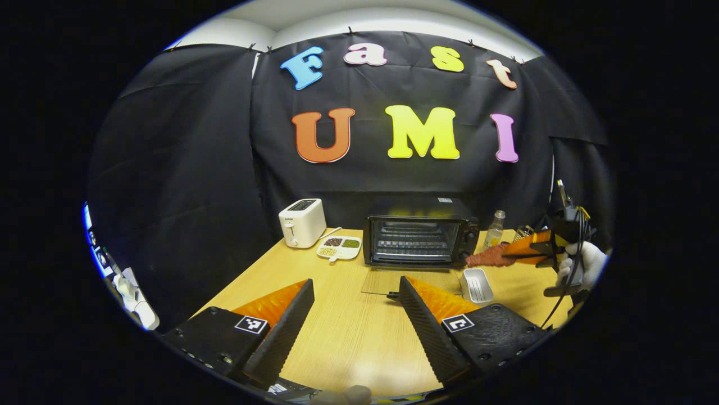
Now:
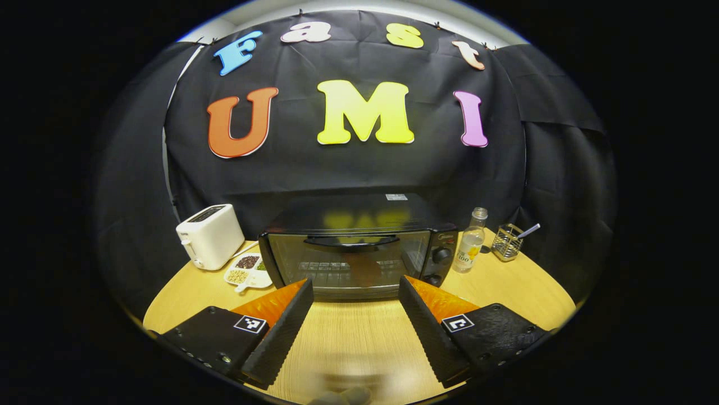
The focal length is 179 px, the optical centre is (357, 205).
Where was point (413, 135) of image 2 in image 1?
[458, 152]
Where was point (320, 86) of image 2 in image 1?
[387, 110]
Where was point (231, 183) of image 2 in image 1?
[317, 182]
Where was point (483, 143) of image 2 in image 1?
[514, 158]
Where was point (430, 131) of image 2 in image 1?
[472, 149]
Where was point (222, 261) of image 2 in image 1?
[313, 241]
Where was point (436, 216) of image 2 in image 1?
[469, 213]
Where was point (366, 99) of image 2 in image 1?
[423, 122]
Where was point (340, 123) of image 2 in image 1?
[404, 142]
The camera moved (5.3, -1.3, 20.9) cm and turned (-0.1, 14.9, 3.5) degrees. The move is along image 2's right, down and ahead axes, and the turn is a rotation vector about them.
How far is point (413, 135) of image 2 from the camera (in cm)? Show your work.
In image 1: (458, 152)
Lens distortion: too large to triangulate
Estimated depth ~ 57.9 cm
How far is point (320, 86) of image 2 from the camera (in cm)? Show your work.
In image 1: (387, 110)
Lens distortion: too large to triangulate
Estimated depth ~ 48.3 cm
